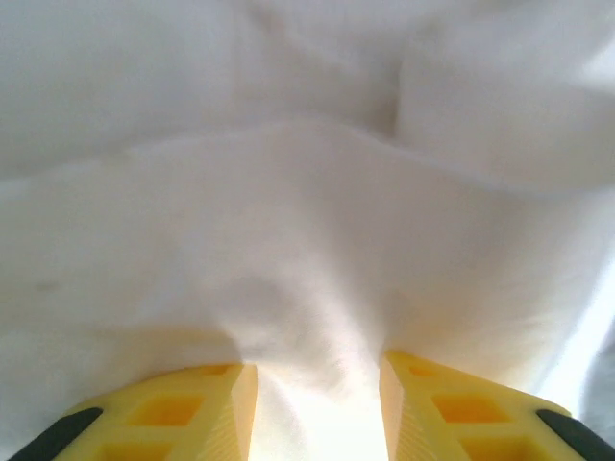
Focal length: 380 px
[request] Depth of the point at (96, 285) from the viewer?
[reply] Approximately 76 millimetres
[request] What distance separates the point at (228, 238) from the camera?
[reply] Approximately 84 millimetres
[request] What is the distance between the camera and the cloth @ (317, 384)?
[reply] Approximately 108 millimetres
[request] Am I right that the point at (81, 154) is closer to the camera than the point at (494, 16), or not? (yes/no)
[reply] Yes
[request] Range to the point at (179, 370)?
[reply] Approximately 88 millimetres
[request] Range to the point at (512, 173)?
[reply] Approximately 116 millimetres
